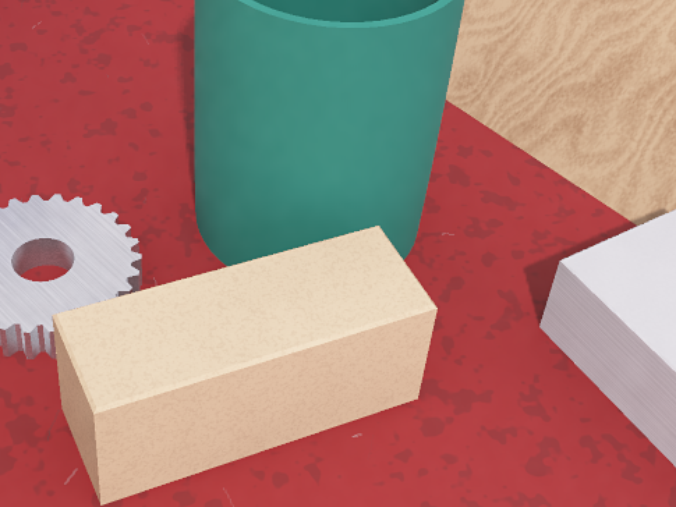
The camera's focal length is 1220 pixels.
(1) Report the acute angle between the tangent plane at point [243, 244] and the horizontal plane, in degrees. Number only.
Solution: 89
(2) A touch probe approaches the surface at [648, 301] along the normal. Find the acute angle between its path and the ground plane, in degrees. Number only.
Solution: 90
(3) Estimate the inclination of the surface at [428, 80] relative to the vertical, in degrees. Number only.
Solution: 0
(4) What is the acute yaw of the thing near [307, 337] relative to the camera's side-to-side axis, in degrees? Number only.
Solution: 26
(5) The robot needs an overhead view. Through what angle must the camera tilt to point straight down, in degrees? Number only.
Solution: 46
